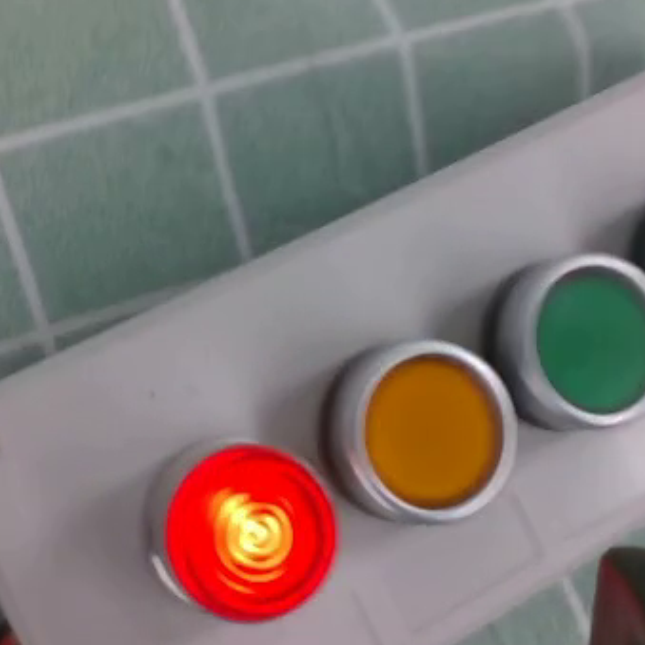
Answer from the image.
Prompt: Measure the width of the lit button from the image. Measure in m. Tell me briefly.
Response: Something like 0.025 m.

